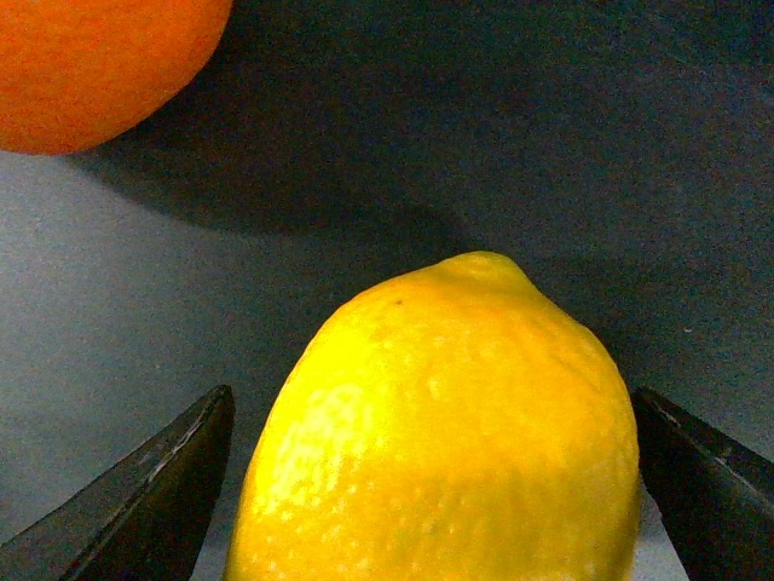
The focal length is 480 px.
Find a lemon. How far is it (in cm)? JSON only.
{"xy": [442, 424], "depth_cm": 6.3}
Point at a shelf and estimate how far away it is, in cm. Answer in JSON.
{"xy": [544, 159], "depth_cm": 12.1}
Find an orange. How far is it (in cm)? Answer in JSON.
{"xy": [98, 62], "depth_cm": 8.0}
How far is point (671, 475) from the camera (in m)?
0.086
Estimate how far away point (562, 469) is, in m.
0.064
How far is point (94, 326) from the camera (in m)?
0.124
